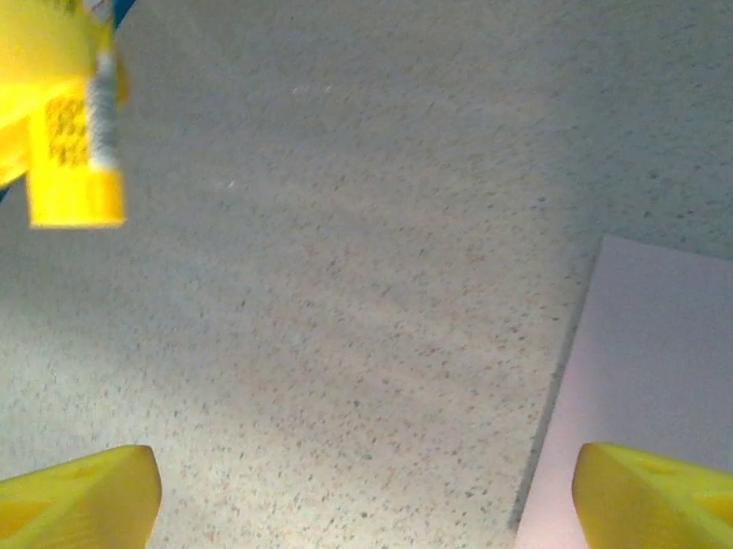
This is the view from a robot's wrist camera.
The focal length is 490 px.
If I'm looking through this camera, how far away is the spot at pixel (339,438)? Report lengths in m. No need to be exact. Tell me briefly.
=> From the lens, the spot at pixel (339,438) is about 0.35 m away.
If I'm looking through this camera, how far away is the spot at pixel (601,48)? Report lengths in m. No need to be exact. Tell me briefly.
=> From the lens, the spot at pixel (601,48) is about 0.42 m away.
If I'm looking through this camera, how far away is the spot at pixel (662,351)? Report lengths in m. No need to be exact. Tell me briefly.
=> From the lens, the spot at pixel (662,351) is about 0.31 m away.
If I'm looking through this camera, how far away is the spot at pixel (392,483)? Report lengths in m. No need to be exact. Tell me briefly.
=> From the lens, the spot at pixel (392,483) is about 0.32 m away.
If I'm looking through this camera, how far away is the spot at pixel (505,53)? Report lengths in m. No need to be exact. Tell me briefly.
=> From the lens, the spot at pixel (505,53) is about 0.44 m away.
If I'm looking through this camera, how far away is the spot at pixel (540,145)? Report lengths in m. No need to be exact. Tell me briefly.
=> From the lens, the spot at pixel (540,145) is about 0.40 m away.
